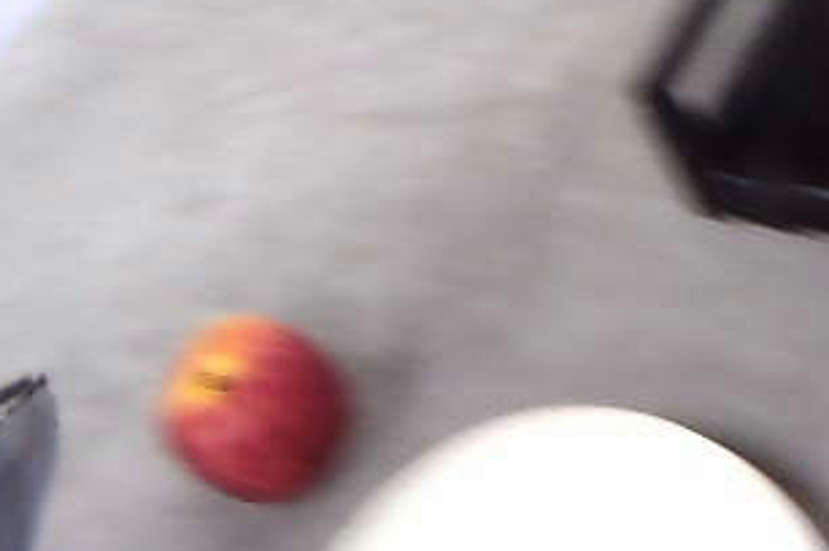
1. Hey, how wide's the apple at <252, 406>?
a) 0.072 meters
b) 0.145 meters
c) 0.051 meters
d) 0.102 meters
a
